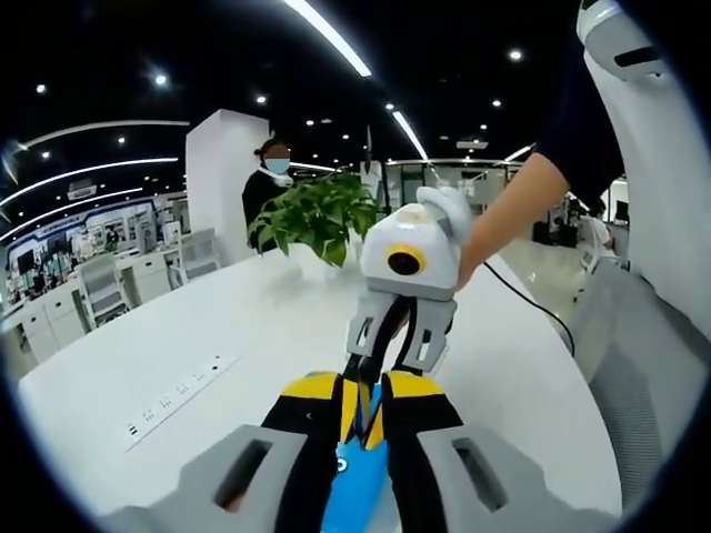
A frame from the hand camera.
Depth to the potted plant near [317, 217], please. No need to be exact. 599 millimetres
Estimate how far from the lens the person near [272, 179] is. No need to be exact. 1352 millimetres
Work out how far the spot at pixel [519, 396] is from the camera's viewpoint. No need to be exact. 218 millimetres
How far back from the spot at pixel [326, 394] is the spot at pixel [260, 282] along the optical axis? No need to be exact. 655 millimetres
